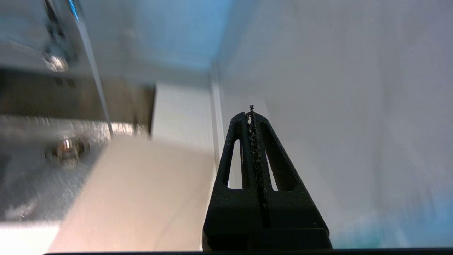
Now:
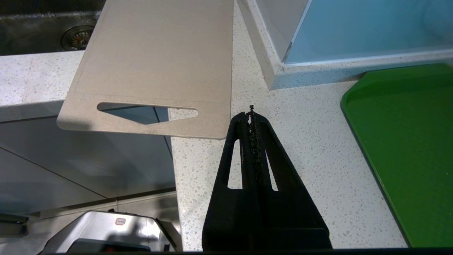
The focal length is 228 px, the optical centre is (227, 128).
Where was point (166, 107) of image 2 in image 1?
out of view
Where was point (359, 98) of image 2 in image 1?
out of view
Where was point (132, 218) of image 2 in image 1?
out of view
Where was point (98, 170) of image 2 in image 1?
out of view
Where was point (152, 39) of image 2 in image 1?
[130, 211]
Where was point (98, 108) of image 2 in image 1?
out of view
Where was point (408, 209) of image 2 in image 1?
out of view
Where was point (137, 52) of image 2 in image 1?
[113, 225]
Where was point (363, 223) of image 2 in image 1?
out of view
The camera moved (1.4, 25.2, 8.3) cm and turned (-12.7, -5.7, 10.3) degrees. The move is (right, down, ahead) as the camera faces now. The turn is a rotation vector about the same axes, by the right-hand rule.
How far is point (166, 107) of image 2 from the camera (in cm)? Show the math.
Match in image 1: out of view, so can't triangulate
Depth ≈ 36.8 cm
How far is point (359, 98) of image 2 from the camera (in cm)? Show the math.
Match in image 1: out of view, so can't triangulate
Depth ≈ 43.0 cm
